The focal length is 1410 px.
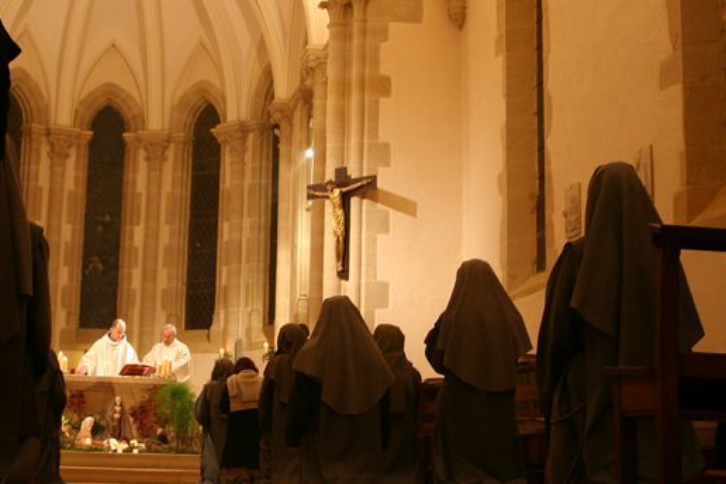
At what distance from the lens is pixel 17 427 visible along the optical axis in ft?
19.0

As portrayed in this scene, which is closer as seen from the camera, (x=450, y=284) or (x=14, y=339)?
(x=14, y=339)

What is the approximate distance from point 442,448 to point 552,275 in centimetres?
282

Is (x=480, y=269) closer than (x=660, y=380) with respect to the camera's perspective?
No

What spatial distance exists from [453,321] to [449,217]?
7013 mm

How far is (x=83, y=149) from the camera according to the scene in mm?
27981

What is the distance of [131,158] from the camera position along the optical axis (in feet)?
92.3

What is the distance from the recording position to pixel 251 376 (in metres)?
13.4

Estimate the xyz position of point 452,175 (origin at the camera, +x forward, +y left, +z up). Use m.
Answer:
(16.04, -1.00, 0.76)

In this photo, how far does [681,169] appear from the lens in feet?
31.3

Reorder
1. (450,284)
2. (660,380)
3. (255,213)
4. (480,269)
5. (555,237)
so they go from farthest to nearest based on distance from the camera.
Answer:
1. (255,213)
2. (450,284)
3. (555,237)
4. (480,269)
5. (660,380)

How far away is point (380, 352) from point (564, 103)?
2.74 metres

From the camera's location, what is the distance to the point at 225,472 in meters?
13.6

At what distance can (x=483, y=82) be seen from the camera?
15261 mm

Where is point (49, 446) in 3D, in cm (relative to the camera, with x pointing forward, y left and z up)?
(955, 212, -139)

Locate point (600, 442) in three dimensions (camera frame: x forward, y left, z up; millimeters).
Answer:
(6345, -1035, -875)

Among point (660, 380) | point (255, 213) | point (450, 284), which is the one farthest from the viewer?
point (255, 213)

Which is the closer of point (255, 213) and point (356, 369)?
point (356, 369)

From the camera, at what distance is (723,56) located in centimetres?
954

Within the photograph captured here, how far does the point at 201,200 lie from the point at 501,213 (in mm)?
14770

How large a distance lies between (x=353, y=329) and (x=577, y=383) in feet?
12.9

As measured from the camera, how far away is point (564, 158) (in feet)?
39.0

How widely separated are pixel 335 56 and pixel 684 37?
24.5 feet
